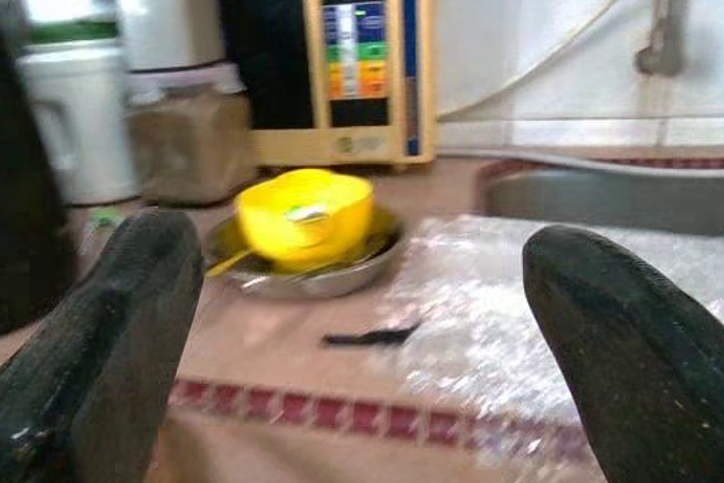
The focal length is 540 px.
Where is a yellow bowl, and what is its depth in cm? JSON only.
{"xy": [305, 216], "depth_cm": 38.3}
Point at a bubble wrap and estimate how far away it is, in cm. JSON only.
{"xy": [477, 350], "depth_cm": 28.7}
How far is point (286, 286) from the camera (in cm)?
38.4
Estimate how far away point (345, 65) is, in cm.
60.4
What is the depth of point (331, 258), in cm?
40.8
